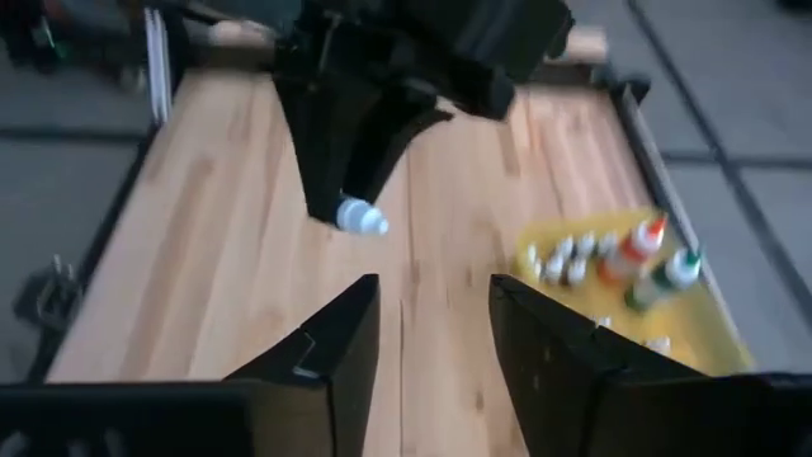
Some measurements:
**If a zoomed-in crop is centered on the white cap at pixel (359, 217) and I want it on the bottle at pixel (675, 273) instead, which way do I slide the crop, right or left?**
Right.

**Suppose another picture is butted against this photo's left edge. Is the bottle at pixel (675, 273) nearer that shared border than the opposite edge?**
No.

